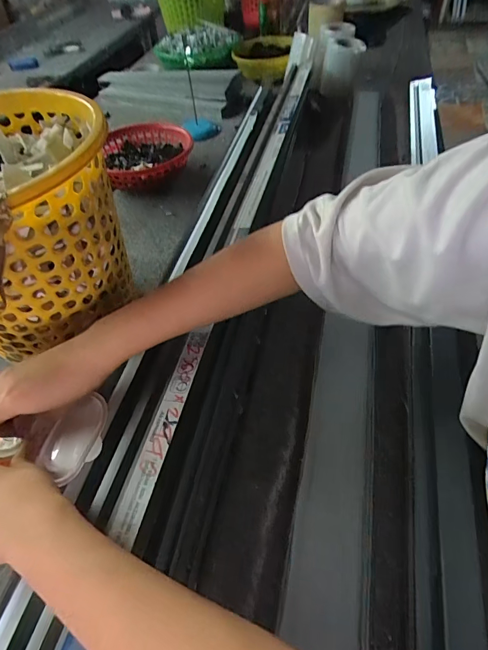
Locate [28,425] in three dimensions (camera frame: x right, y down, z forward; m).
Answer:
(-0.203, 0.095, 0.369)

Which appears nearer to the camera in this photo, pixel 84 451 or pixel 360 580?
pixel 360 580

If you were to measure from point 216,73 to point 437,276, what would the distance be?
0.909 m

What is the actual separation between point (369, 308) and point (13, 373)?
327 mm

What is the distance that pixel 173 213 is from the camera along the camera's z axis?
0.686 m

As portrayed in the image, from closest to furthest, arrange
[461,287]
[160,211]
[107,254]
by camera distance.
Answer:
[461,287] < [107,254] < [160,211]

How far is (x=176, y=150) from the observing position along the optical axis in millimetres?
760

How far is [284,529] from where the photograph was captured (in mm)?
361

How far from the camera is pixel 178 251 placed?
63.1 centimetres

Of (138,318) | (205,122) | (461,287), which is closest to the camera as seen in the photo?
(461,287)

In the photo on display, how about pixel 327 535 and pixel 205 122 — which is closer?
pixel 327 535

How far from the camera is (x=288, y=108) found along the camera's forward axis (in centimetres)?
75.0

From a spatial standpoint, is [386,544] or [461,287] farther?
[386,544]

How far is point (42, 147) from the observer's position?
36.7cm

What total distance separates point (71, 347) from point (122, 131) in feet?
1.955

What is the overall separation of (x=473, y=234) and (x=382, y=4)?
138.7 cm

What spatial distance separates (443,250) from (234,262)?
164mm

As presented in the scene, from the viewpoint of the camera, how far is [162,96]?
3.267ft

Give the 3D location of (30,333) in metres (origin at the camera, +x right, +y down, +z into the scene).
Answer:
(-0.218, 0.009, 0.402)

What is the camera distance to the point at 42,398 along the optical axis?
34.0 cm

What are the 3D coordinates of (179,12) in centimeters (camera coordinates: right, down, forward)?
(-20.7, -100.3, 125.8)

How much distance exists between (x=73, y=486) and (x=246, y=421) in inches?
7.10

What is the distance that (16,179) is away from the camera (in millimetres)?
335
